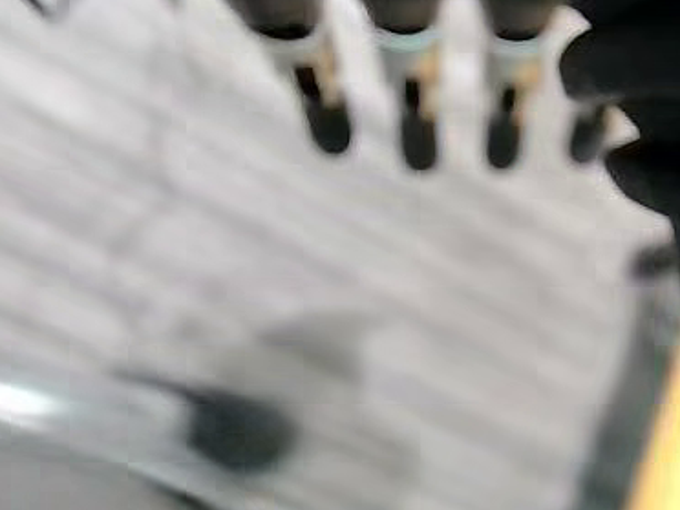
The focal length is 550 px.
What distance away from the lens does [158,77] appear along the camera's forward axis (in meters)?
0.65

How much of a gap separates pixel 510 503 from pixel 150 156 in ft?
1.80

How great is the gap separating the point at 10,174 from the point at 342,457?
42.1 cm

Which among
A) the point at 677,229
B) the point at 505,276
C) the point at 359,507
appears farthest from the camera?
the point at 505,276

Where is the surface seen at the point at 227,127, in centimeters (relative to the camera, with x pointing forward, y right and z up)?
(65.3, -12.0, 14.1)

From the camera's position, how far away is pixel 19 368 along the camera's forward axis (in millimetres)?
550

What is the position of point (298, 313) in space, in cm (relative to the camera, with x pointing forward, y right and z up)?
(61.5, -4.2, -6.3)

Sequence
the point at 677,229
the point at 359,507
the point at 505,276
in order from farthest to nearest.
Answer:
the point at 505,276
the point at 359,507
the point at 677,229

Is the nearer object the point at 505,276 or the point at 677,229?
the point at 677,229

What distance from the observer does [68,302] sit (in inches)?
22.56

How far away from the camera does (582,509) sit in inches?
24.66

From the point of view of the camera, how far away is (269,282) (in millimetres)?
617

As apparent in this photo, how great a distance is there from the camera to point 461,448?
2.014ft

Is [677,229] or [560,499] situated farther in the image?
[560,499]

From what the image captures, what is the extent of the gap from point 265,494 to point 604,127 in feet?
1.69

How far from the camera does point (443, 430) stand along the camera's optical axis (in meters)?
0.62

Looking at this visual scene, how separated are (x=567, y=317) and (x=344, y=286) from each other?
11.82 inches

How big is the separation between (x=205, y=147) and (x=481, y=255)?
34.3 centimetres

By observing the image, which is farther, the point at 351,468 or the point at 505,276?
the point at 505,276

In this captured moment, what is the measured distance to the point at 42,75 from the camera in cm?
62.4

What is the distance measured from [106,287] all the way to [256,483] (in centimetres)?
23.8

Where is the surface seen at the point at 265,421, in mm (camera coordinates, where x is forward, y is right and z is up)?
(579, -72, -168)

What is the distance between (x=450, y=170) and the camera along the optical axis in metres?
0.70
